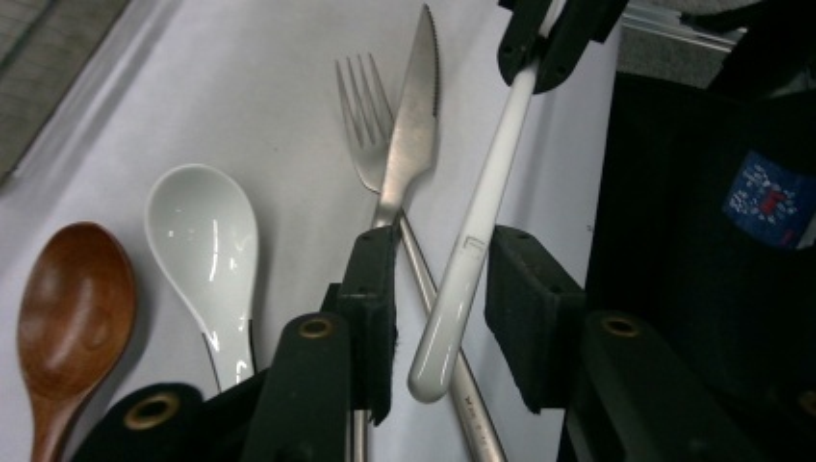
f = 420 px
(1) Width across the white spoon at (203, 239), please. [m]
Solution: 0.035
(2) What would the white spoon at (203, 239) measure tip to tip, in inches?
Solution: 2.8
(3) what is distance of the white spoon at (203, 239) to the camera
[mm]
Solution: 170
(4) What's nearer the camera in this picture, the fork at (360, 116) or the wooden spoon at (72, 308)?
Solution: wooden spoon
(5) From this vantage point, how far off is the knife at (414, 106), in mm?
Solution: 202
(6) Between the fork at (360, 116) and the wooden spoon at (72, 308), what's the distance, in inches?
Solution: 5.7
